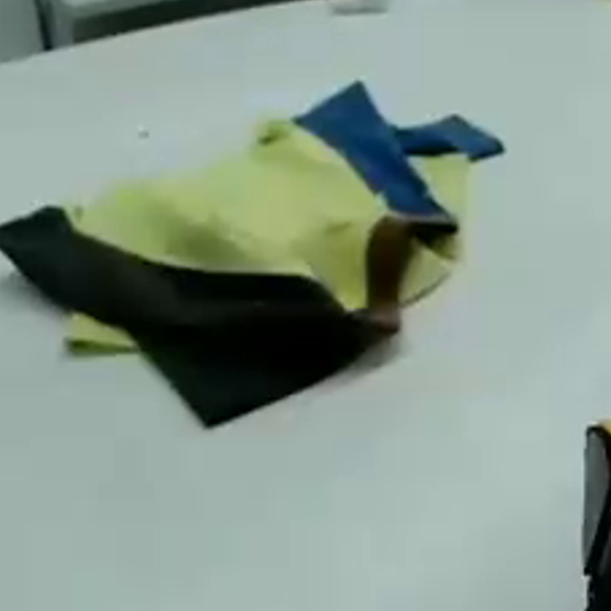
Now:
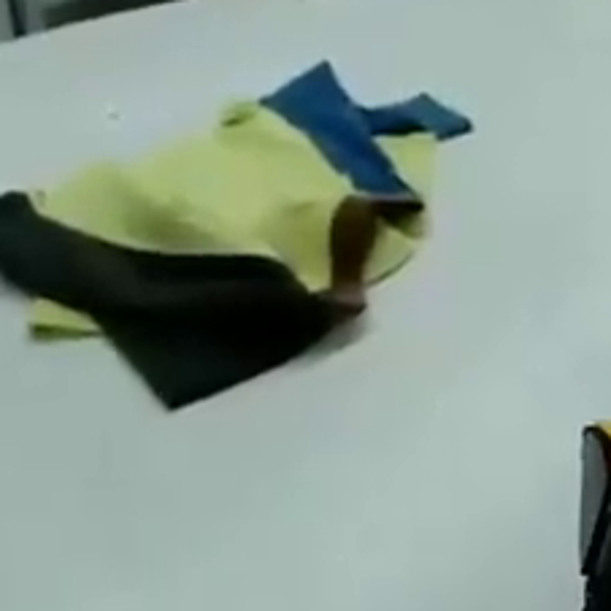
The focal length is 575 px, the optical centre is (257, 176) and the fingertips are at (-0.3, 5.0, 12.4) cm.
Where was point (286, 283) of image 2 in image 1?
[323, 302]
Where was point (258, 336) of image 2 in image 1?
[293, 355]
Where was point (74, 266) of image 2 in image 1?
[111, 282]
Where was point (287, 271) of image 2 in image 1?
[324, 291]
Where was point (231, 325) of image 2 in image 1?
[267, 344]
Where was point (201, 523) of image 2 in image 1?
[233, 538]
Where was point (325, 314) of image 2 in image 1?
[360, 334]
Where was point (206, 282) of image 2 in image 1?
[243, 300]
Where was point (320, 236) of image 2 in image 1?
[356, 256]
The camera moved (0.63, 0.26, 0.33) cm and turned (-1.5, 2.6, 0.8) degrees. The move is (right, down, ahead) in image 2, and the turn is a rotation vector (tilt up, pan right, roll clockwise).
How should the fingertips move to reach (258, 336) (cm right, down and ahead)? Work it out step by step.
Match in image 1: (293, 355)
Lens distortion: too large to triangulate
Estimated depth ≈ 27.1 cm
Right of the camera ≈ 0.0 cm
Down from the camera ≈ 7.7 cm
Offset = (right, down, depth) - fingertips = (0.0, 7.7, 27.1) - (-0.3, 5.0, 12.4) = (0.3, 2.7, 14.7) cm
Between the fingers? no
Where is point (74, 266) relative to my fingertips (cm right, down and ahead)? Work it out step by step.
Match in image 1: (111, 282)
Lens distortion: too large to triangulate
Estimated depth ≈ 30.9 cm
Right of the camera ≈ -10.3 cm
Down from the camera ≈ 5.0 cm
Offset = (right, down, depth) - fingertips = (-10.3, 5.0, 30.9) - (-0.3, 5.0, 12.4) = (-10.0, 0.0, 18.5) cm
Between the fingers? no
